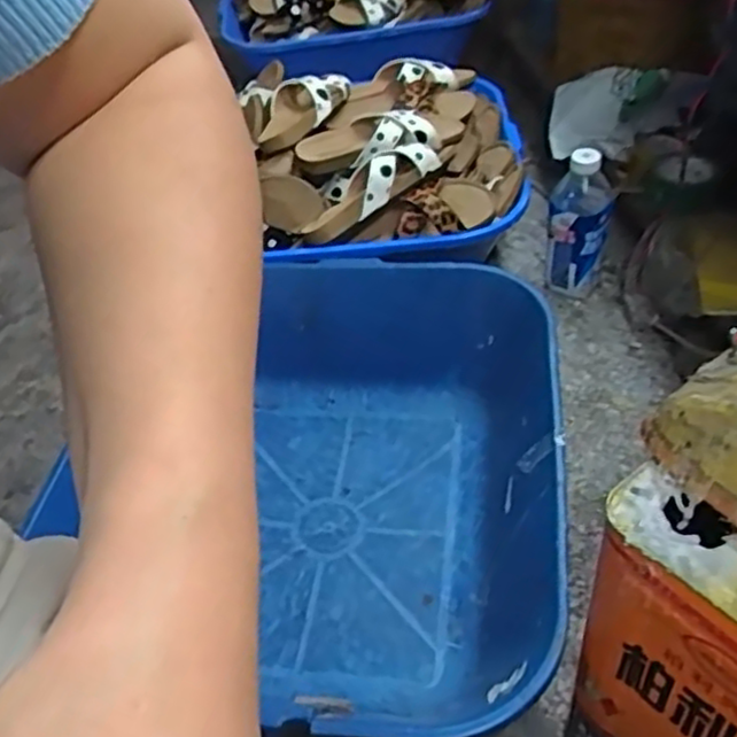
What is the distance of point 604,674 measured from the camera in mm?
623

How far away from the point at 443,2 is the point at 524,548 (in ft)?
4.562

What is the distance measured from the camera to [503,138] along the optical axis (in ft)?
4.188

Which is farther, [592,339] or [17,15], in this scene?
[592,339]

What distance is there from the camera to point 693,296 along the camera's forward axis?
105.0 cm

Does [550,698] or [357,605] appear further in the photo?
[357,605]

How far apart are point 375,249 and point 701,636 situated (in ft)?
2.318

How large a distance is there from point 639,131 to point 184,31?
4.205ft

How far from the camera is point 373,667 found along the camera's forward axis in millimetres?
819

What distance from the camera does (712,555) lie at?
19.57 inches

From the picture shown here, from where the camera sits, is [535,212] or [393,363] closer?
[393,363]

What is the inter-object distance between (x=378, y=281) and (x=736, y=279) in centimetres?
46.2

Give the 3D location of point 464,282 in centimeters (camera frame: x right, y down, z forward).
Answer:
(12.4, -11.0, 101.9)

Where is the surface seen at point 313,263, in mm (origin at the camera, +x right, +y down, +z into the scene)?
(-76, -146, 1097)

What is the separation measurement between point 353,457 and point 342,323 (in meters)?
0.198

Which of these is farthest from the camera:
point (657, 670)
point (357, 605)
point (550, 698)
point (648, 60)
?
point (648, 60)

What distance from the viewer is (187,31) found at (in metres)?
0.284

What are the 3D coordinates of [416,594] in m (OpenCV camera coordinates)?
(0.053, 0.253, 0.886)

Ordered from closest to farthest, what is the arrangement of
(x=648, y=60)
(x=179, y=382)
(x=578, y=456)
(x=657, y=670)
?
(x=179, y=382) < (x=657, y=670) < (x=578, y=456) < (x=648, y=60)

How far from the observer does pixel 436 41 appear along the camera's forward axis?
1685 mm

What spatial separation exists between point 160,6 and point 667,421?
401mm

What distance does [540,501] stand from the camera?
0.798m

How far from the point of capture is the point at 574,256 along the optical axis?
1172mm
